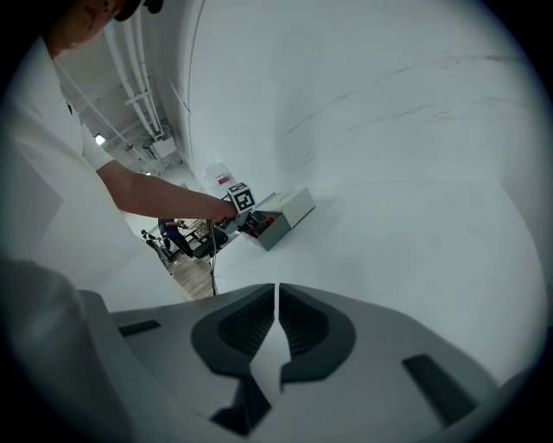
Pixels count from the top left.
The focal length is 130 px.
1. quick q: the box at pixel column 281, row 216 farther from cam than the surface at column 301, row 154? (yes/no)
no
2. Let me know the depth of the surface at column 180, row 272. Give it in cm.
247.0 cm.
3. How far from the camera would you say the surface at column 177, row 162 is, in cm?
Estimated at 357.4 cm.
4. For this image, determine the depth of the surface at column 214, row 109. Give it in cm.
Maybe 75.2 cm.
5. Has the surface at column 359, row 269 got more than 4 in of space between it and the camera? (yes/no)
yes
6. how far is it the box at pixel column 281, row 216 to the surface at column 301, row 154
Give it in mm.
Best guess: 354 mm.
